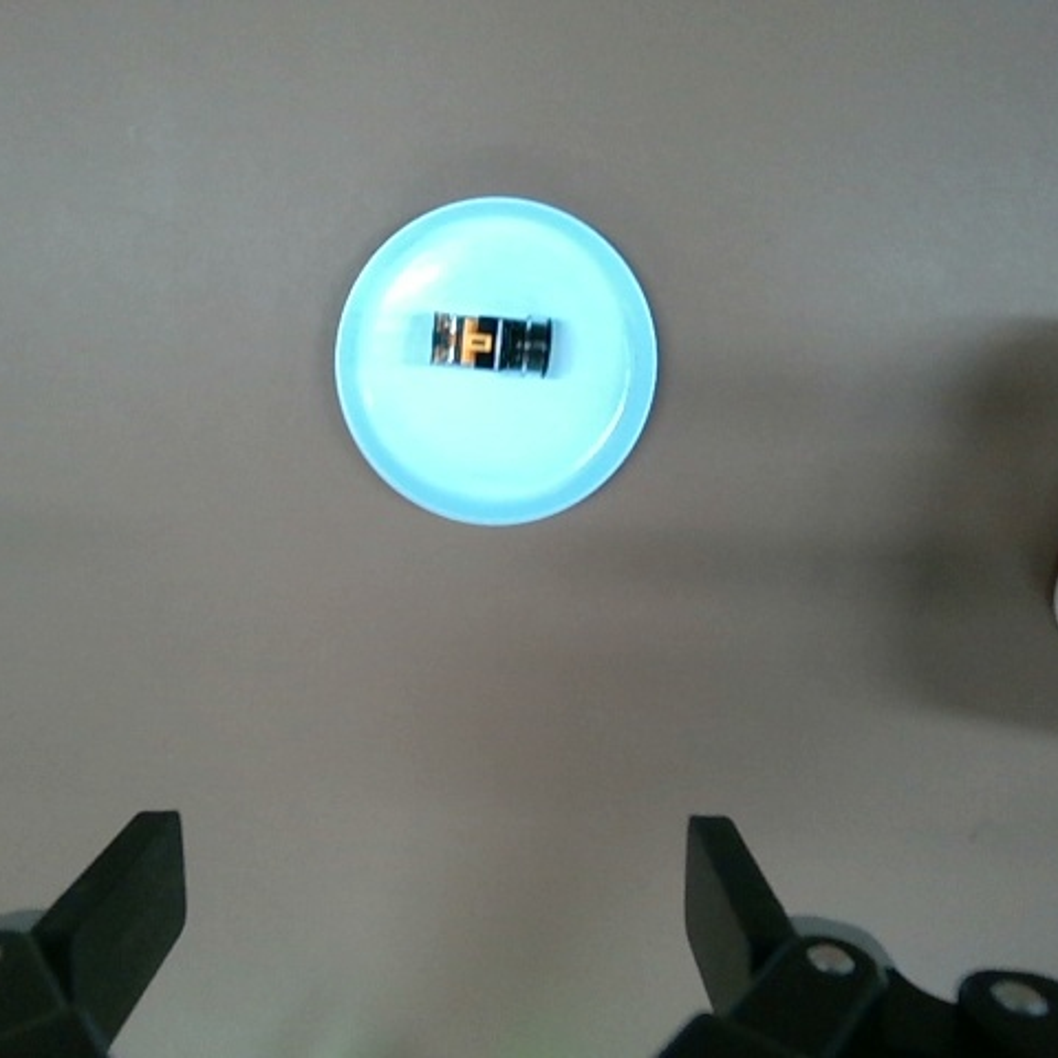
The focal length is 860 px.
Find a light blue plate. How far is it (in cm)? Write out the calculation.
Location: (479, 446)
Edge pixels: (495, 199), (495, 523)
Span in pixels = 523 - 199 = 324 px
True span ≈ 18.6 cm
Depth = focal length * true span / span in pixels = 860 * 18.6 / 324 = 49.4 cm
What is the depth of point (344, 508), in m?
0.540
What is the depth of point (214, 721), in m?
0.583
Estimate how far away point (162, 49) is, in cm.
47.3
